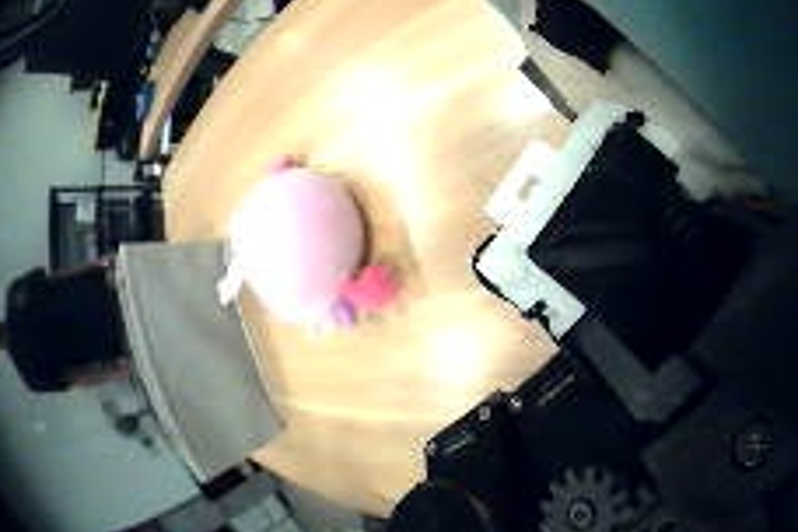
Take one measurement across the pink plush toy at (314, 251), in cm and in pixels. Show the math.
Actual span ≈ 10.9 cm
Edges: (294, 319), (335, 181)
Span in pixels = √((335 - 294)² + (319 - 181)²) = 144 px
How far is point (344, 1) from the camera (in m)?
0.239
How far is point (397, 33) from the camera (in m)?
0.212
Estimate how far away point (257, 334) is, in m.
0.344
